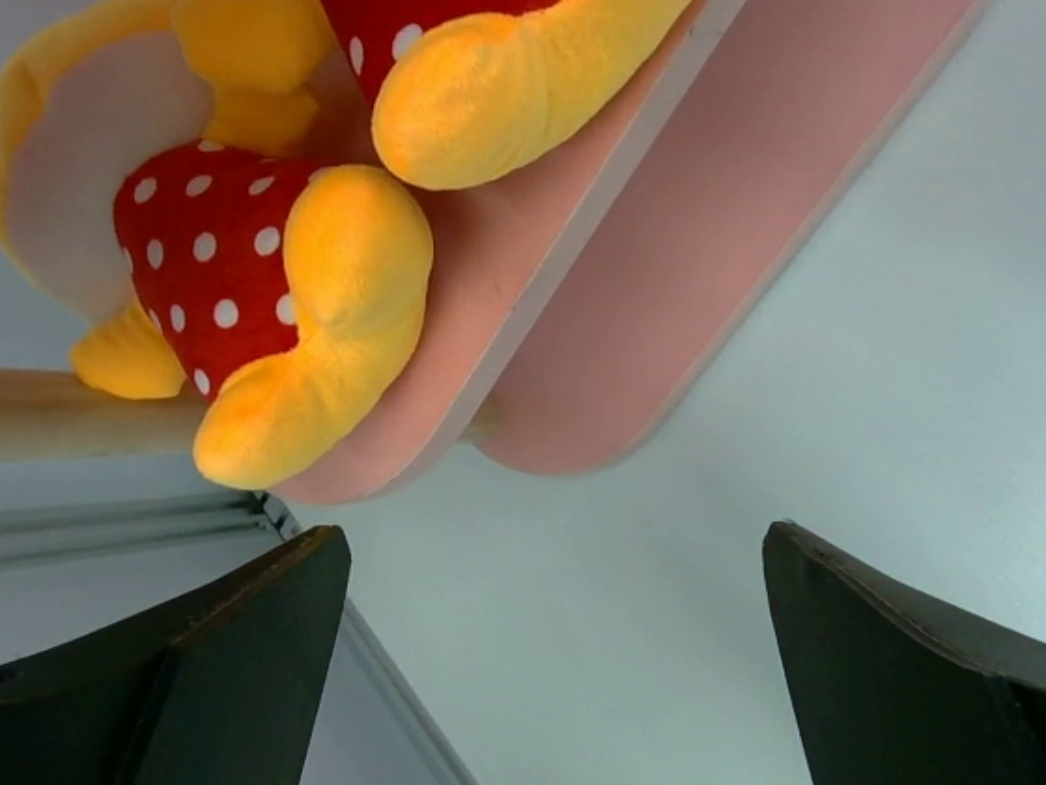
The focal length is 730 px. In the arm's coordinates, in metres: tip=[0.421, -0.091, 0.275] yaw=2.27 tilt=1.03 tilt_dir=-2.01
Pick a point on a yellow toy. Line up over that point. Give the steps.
Yellow toy: pixel (183, 187)
Where the gripper would land: (857, 499)
Gap right in the picture: about -0.118 m
Gap up in the picture: about 0.097 m
Picture right, in the arm's axes = (cos(yaw), sin(yaw)) = (cos(2.27), sin(2.27)) = (-0.644, 0.765)
Picture up, in the arm's axes = (-sin(yaw), cos(yaw)) = (-0.765, -0.644)
Move = gap right * picture right + gap up * picture up = -0.118 * (-0.644, 0.765) + 0.097 * (-0.765, -0.644) = (0.002, -0.153) m
New position = tip + move = (0.421, -0.091) + (0.002, -0.153) = (0.423, -0.244) m
Distance to move = sqrt(0.002^2 + (-0.153)^2) = 0.153 m
Lined up before the move (within 0.02 m)? 0.153 >= 0.02, so no
